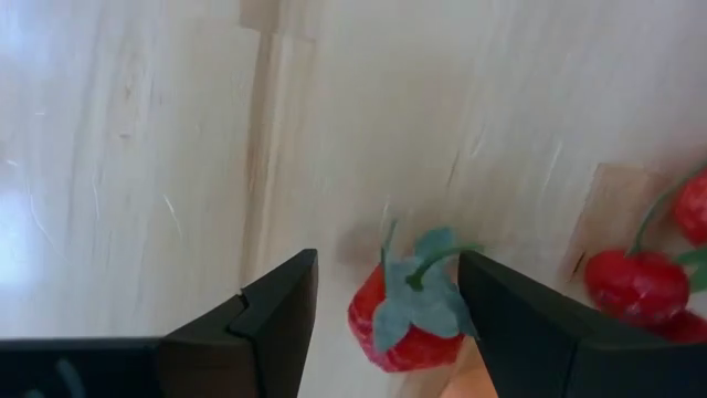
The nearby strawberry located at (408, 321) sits eighteen millimetres from the gripper's fingertips.
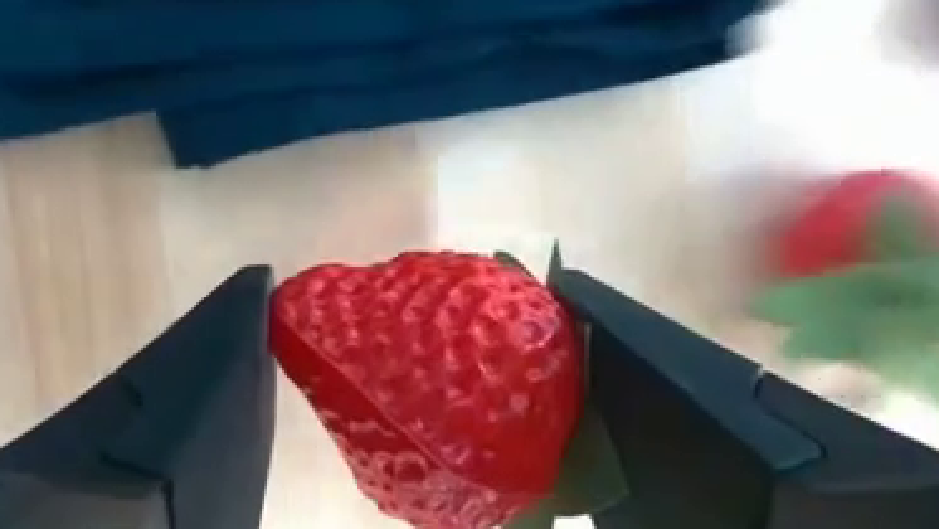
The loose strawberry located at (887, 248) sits seventy-eight millimetres from the gripper's fingertips.
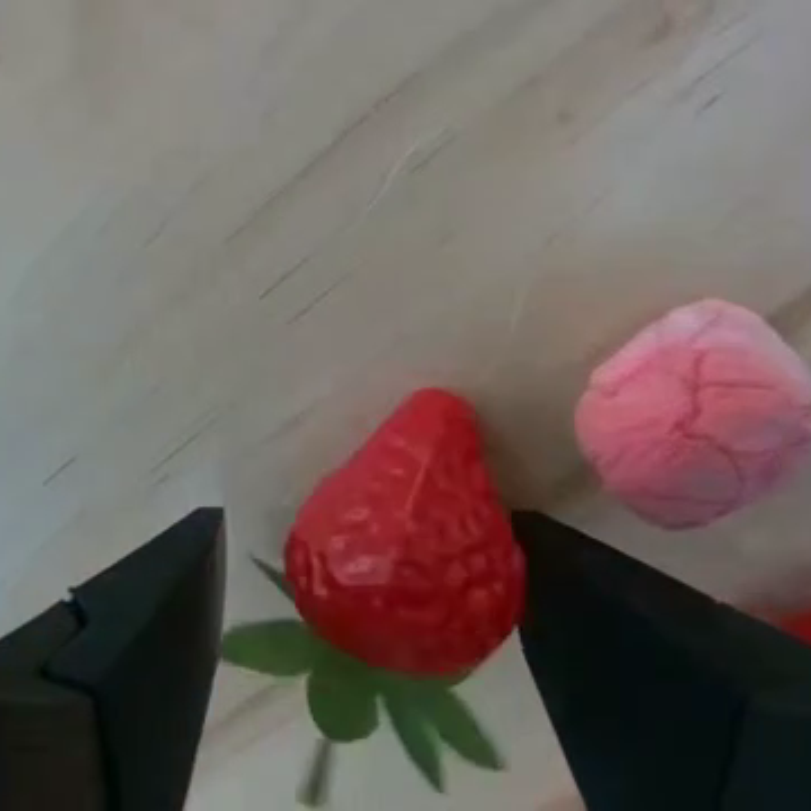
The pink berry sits forty-seven millimetres from the gripper's fingertips.
